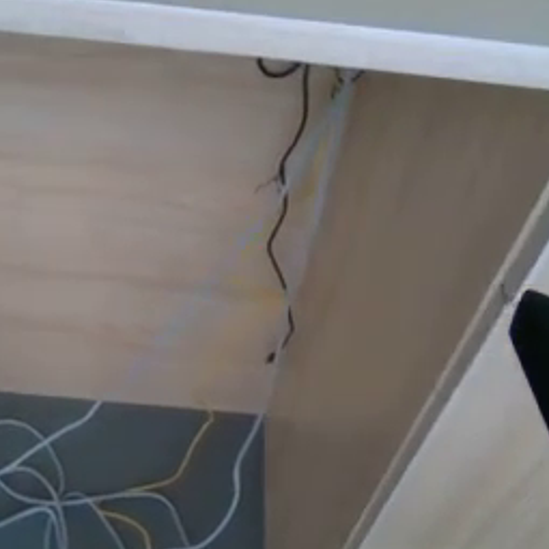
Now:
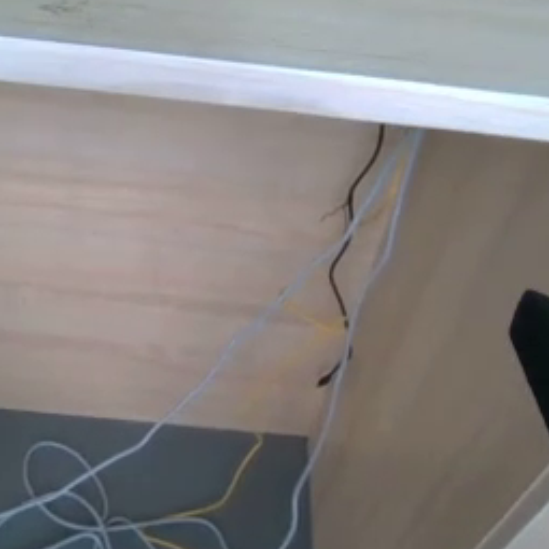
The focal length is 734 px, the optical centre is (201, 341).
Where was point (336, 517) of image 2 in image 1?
[281, 489]
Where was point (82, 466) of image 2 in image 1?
[39, 441]
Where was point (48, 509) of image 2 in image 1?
[4, 483]
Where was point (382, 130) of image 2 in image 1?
[305, 98]
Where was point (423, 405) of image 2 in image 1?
[342, 367]
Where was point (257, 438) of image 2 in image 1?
[208, 415]
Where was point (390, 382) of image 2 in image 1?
[321, 349]
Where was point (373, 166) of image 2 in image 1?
[301, 137]
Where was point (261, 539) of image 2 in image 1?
[208, 511]
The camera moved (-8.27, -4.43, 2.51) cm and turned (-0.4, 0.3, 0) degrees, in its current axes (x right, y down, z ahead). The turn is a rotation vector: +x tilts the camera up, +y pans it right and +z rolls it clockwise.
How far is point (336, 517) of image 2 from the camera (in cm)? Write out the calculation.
In image 1: (281, 489)
Lens distortion: small
Corrected for the turn = (281, 489) rotated by (0.4, -0.3, 0) degrees = (277, 484)
Parallax in x = 277 - 336 = -59 px
Pixels from centre = 277 - 201 = 76 px
Depth = (focal length * move right - pixels from centre * move ahead) / parallax = (734 * (-8.27) - 76 * 2.51) / (-59) = (-6070.18 - 190.76) / (-59) = -6260.94 / (-59) = 106.1 cm
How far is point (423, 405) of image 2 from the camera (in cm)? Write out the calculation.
In image 1: (342, 367)
Lens distortion: small
Corrected for the turn = (342, 367) rotated by (0.4, -0.3, 0) degrees = (338, 362)
Parallax in x = 338 - 423 = -85 px
Pixels from centre = 338 - 201 = 137 px
Depth = (focal length * move right - pixels from centre * move ahead) / parallax = (734 * (-8.27) - 137 * 2.51) / (-85) = (-6070.18 - 343.87) / (-85) = -6414.05 / (-85) = 75.5 cm
